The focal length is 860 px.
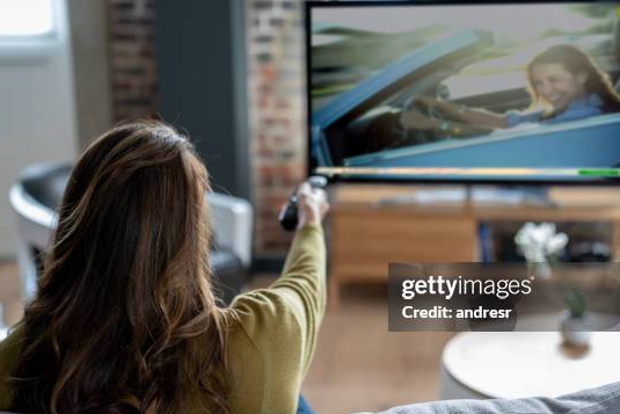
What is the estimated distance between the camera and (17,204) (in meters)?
3.23

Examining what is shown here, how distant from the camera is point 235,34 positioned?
3997mm

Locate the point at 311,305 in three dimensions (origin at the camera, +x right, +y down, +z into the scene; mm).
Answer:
(2, 154, 1339)

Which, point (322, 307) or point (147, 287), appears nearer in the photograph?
point (147, 287)

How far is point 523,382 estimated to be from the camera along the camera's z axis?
209 centimetres

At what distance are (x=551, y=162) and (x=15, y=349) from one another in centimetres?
117

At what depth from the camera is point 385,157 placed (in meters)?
1.85

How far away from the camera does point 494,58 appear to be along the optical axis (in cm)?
179

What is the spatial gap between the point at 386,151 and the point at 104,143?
810 millimetres

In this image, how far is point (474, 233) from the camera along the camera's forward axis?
12.1ft

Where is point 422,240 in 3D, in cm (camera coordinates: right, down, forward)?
(49, 15, 373)

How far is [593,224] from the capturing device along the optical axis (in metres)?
4.06

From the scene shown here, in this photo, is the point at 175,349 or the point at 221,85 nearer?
the point at 175,349

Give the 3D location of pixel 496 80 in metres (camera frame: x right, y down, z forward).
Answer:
(0.39, -0.26, 1.77)

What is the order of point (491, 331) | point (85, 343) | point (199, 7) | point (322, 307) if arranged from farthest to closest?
point (199, 7), point (491, 331), point (322, 307), point (85, 343)

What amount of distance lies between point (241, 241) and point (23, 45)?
5.98 feet

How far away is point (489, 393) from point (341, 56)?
845 mm

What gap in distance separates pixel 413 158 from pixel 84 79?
288 centimetres

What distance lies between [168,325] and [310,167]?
789mm

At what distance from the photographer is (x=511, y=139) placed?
1.80 m

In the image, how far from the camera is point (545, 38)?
1.81 meters

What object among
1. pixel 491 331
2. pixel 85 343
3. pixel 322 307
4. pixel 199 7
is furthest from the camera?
pixel 199 7

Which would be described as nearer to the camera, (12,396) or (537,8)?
(12,396)
